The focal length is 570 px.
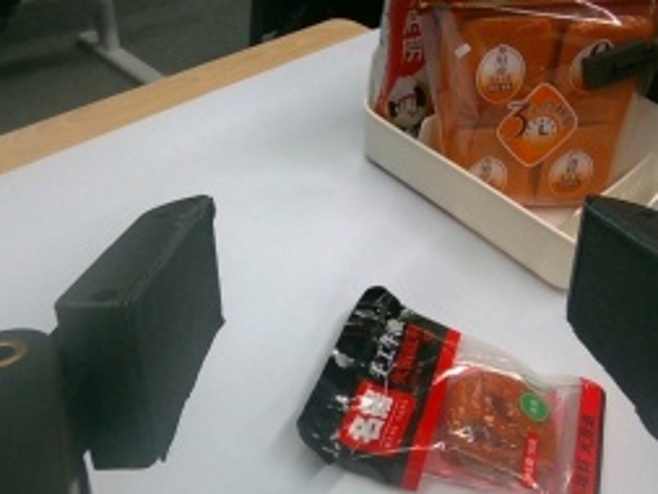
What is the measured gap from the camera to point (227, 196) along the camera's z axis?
1.415 ft

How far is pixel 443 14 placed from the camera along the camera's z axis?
0.376m

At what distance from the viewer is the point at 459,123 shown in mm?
405

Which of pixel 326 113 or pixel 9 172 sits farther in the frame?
pixel 326 113

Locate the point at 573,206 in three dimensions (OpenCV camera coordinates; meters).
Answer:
(0.194, -0.032, 0.437)

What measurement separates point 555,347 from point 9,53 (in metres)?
2.030

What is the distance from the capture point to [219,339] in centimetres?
33.6

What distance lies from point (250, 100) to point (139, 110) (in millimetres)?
100

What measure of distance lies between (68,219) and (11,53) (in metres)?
1.798

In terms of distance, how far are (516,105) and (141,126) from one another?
11.99 inches

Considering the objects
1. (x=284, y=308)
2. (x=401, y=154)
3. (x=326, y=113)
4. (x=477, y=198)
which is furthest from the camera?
(x=326, y=113)

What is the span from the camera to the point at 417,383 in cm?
31.0

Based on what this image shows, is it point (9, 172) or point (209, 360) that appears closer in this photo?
point (209, 360)

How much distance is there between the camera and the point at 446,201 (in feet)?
1.402

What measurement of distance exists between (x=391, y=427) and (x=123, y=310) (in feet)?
0.788

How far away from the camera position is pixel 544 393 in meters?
0.307

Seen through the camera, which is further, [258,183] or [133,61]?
[133,61]

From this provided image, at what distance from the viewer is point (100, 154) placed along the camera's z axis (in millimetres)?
452

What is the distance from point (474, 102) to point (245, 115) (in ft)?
0.705

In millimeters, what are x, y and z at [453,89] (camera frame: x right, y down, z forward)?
(89, -111, 398)

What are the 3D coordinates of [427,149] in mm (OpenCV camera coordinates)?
(73, -71, 412)

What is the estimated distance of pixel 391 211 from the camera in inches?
17.18

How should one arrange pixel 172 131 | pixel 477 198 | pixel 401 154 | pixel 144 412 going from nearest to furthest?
pixel 144 412
pixel 477 198
pixel 401 154
pixel 172 131
